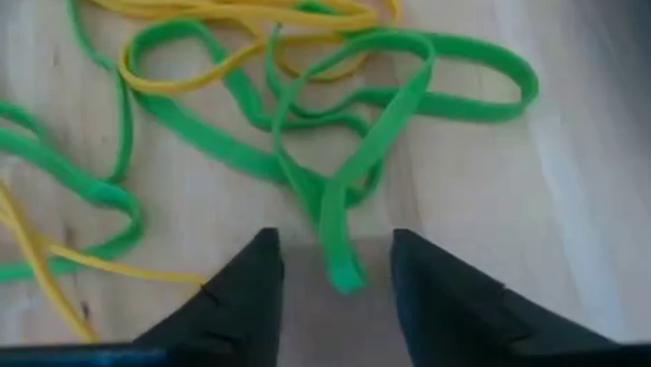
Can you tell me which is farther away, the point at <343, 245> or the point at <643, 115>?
point at <643, 115>
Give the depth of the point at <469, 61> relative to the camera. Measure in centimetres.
13.1
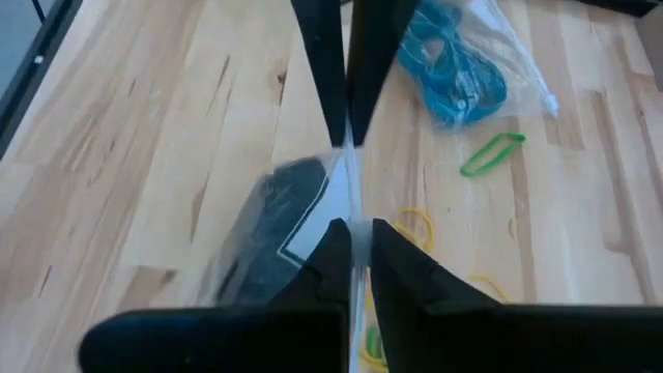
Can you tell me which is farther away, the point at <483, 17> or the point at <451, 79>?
point at <483, 17>
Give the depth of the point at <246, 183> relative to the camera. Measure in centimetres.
26.3
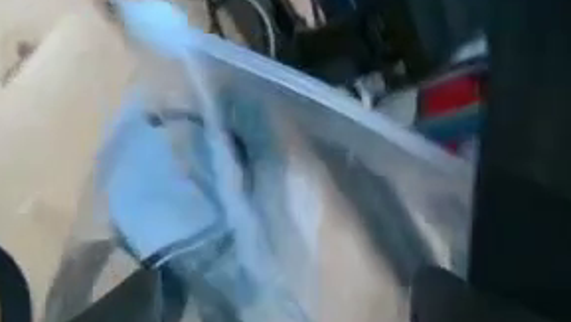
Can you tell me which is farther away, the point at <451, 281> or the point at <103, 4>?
point at <103, 4>
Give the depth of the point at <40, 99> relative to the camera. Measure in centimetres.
29.9
